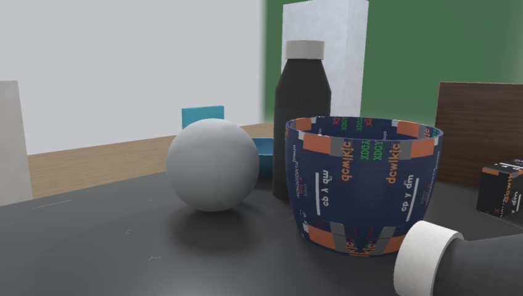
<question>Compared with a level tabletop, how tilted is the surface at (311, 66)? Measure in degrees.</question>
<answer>69</answer>
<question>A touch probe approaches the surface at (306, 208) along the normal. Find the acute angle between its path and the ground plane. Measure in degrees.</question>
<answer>11</answer>
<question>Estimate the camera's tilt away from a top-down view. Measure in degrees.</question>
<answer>77</answer>
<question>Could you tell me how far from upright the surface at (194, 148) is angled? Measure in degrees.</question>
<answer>31</answer>
